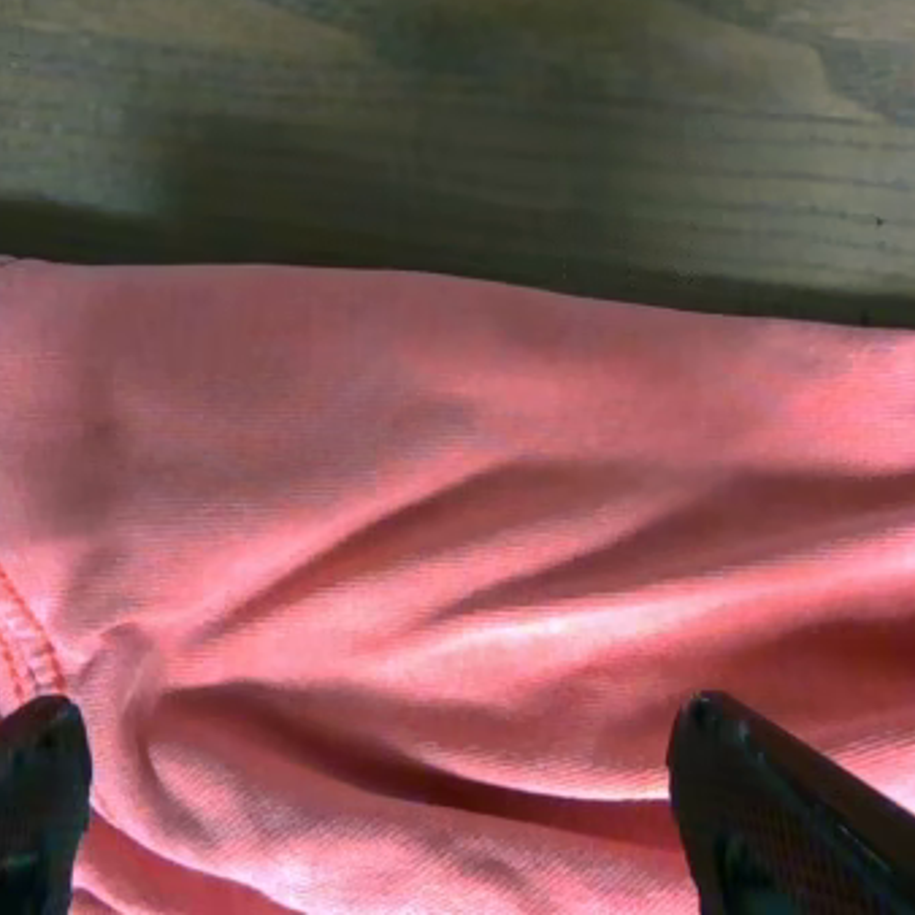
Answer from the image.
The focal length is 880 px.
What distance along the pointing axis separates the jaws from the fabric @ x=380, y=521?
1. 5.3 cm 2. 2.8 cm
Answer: 1
